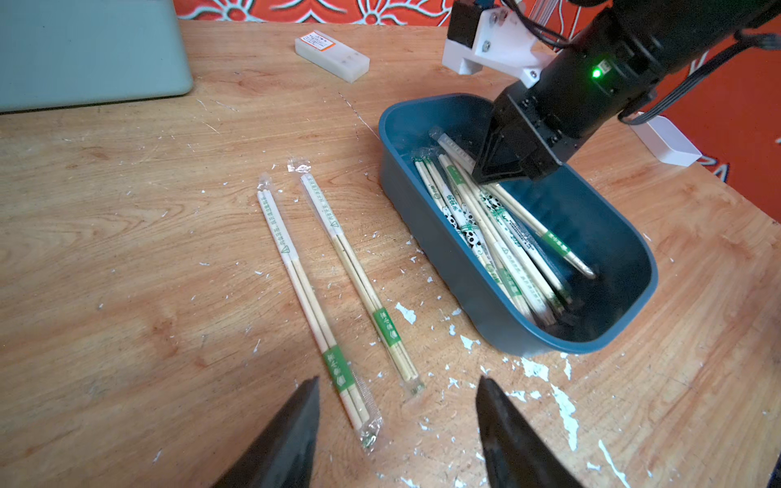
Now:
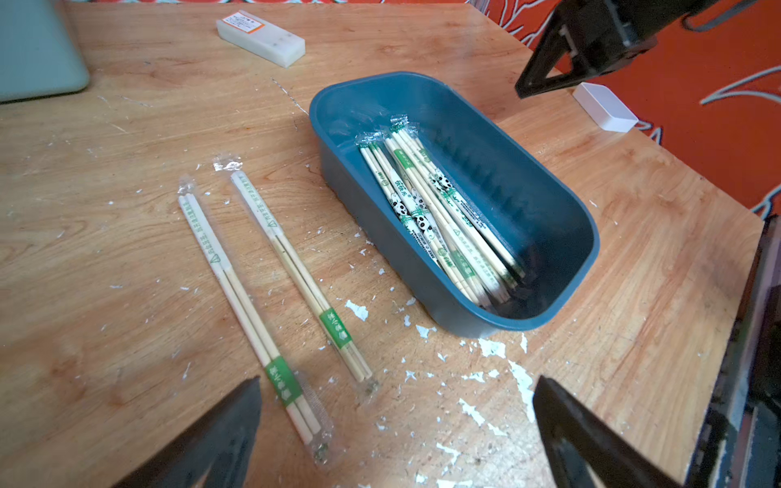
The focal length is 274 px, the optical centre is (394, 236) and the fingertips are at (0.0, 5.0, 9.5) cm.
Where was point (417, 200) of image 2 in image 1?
[467, 215]
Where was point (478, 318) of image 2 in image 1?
[528, 333]
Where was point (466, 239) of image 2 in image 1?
[514, 258]
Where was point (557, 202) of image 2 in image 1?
[611, 231]
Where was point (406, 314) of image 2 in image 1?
[452, 324]
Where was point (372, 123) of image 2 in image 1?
[427, 139]
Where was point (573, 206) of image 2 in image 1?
[628, 236]
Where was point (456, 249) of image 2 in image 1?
[503, 267]
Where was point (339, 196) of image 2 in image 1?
[394, 204]
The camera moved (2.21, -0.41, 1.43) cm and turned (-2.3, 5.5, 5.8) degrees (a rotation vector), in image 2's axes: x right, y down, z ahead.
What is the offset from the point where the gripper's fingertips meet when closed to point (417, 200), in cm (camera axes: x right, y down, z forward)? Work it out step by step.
Match in image 1: (467, 215)
Lens distortion: small
Without the rotation = (467, 215) rotated by (2.3, -5.5, -5.8) degrees = (437, 199)
Disparity in x = 437 - 417 = 20 px
Pixels from centre = 437 - 394 = 43 px
Depth = (focal length * move right - pixels from centre * move ahead) / disparity = (274 * 2.21 - 43 * 1.43) / 20 = (605.54 - 61.49) / 20 = 544.05 / 20 = 27.2 cm
Right of the camera ~ 2.4 cm
Down from the camera ~ -3.4 cm
From the fingertips = (right, down, depth) - fingertips = (2.4, -3.4, 27.2) - (0.0, 5.0, 9.5) = (2.4, -8.4, 17.7) cm
Would closing now pinch that exact spot? no
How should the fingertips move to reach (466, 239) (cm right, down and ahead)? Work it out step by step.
Match in image 1: (514, 258)
Lens distortion: small
Without the rotation = (514, 258) rotated by (2.3, -5.5, -5.8) degrees = (485, 236)
Disparity in x = 485 - 466 = 19 px
Pixels from centre = 485 - 394 = 91 px
Depth = (focal length * move right - pixels from centre * move ahead) / disparity = (274 * 2.21 - 91 * 1.43) / 19 = (605.54 - 130.13) / 19 = 475.41 / 19 = 25.0 cm
Right of the camera = (x - centre x) * depth / focal length = (466 - 394) * 25.0 / 274 = 6.6 cm
Down from the camera = (y - centre y) * depth / focal length = (239 - 236) * 25.0 / 274 = 0.3 cm
From the fingertips = (right, down, depth) - fingertips = (6.6, 0.3, 25.0) - (0.0, 5.0, 9.5) = (6.6, -4.7, 15.5) cm
Would closing now pinch that exact spot? no
